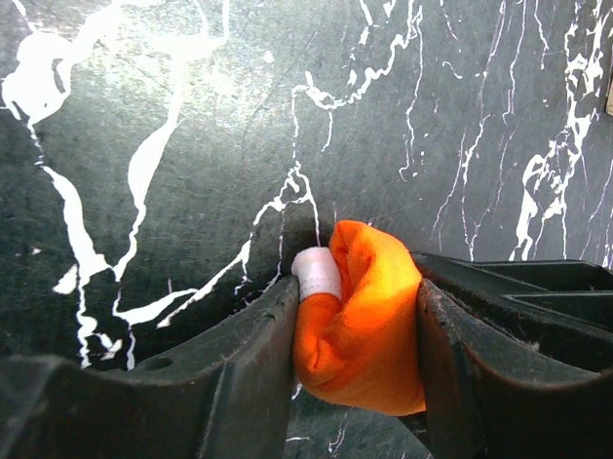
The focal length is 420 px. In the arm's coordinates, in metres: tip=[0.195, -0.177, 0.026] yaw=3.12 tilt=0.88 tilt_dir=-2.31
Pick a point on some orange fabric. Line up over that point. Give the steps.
Orange fabric: pixel (354, 346)
Going straight down, the gripper lands at: (331, 276)
Error right in the picture ≈ -0.020 m (measured parallel to the ground, though from here the point appears right of the landing spot)
Error up in the picture ≈ -0.005 m
Picture right, in the arm's axes = (cos(yaw), sin(yaw)) = (cos(3.12), sin(3.12)) = (-1.000, 0.022)
Picture up, in the arm's axes = (-sin(yaw), cos(yaw)) = (-0.022, -1.000)
Move = error right × picture right + error up × picture up = -0.020 × (-1.000, 0.022) + (-0.005) × (-0.022, -1.000) = (0.020, 0.005) m
New position = tip + move = (0.195, -0.177) + (0.020, 0.005) = (0.215, -0.172) m
Distance to move = √(0.020² + 0.005²) = 0.021 m
Already lined up (within 0.02 m)? 0.021 ≥ 0.02, so no
